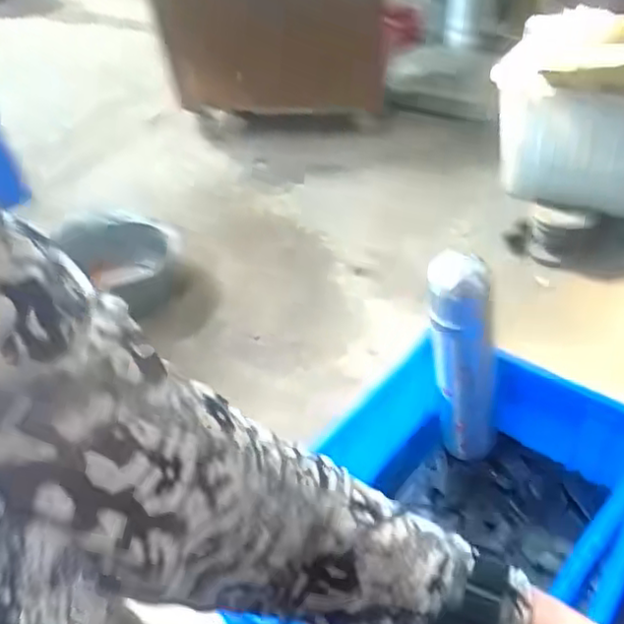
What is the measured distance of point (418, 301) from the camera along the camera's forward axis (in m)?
2.21

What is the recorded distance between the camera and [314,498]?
316 millimetres

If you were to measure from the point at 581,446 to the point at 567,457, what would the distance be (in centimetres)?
2.9

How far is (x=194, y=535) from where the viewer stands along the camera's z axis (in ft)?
0.77

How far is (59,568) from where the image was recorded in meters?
0.16

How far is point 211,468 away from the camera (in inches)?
9.34

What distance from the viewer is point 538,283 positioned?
6.865 feet

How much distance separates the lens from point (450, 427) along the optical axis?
0.72m

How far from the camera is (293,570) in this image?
31.2cm

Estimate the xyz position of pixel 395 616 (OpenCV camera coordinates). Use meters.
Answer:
(0.042, 0.158, 0.307)

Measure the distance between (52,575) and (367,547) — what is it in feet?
0.60

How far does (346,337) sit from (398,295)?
1.108 ft

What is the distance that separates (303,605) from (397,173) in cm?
251.9

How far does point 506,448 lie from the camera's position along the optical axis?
747mm

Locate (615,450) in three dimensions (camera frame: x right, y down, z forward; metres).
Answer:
(0.336, 0.149, 0.651)

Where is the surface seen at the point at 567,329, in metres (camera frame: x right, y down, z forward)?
(0.781, 0.052, 1.895)
